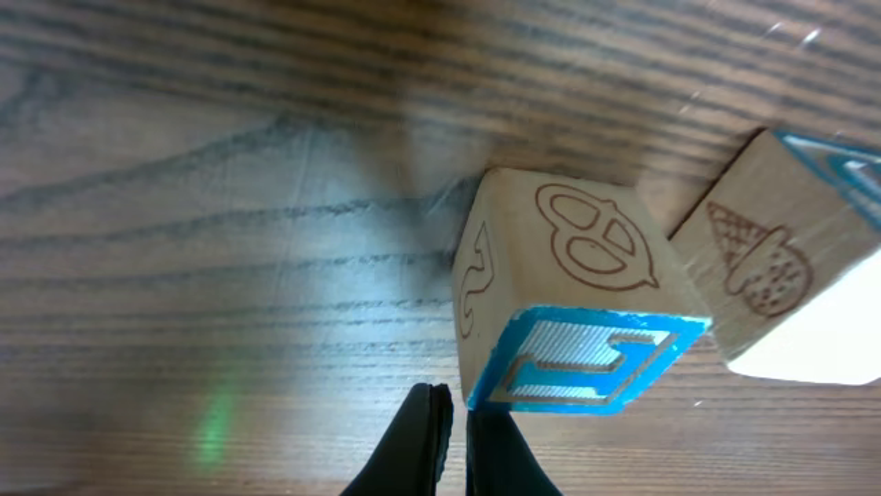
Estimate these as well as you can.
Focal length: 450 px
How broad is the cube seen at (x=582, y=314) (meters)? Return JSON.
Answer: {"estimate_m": 0.041}
